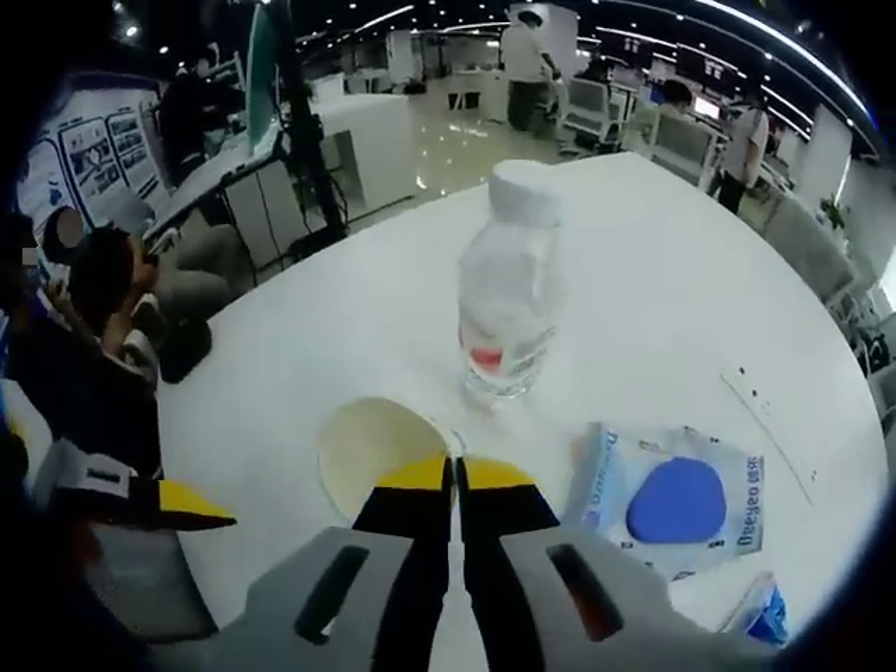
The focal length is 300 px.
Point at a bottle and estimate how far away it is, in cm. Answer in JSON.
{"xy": [511, 287], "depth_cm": 13.0}
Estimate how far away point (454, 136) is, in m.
2.870
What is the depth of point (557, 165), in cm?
51.2
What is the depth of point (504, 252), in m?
0.122
